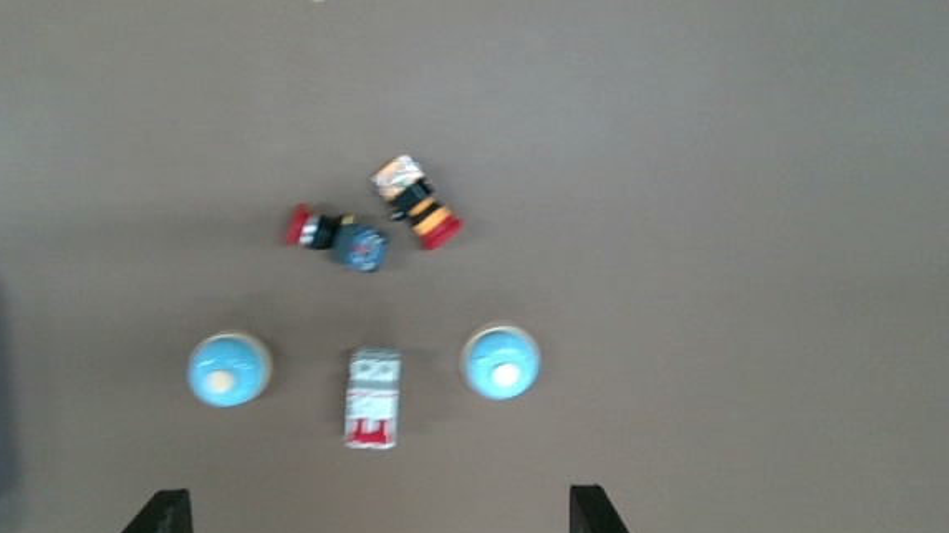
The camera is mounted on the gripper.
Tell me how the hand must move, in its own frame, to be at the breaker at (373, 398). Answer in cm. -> left by 2.5 cm, down by 8.4 cm, forward by 33.4 cm
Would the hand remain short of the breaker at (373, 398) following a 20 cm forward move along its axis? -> yes
